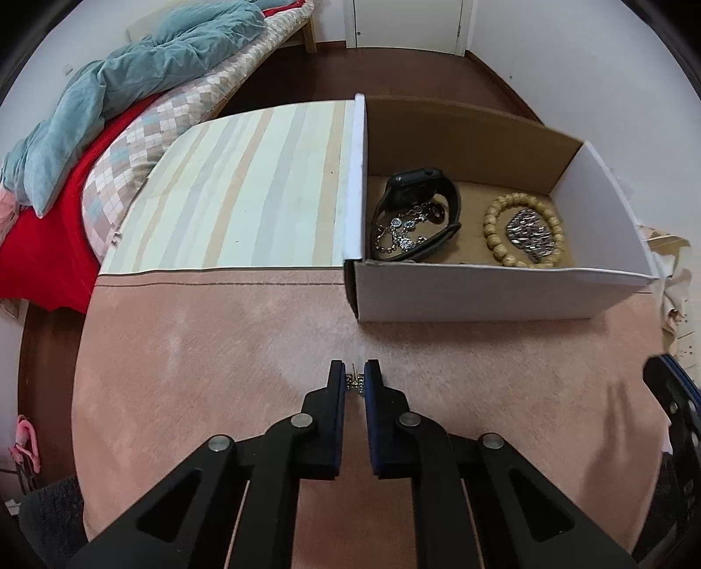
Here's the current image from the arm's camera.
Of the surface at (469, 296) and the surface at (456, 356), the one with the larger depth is the surface at (456, 356).
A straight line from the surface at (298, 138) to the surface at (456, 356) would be 228 mm long.
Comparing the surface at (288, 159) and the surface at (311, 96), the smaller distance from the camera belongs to the surface at (288, 159).
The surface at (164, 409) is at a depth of 133 mm.
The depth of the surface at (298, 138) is 220 mm.
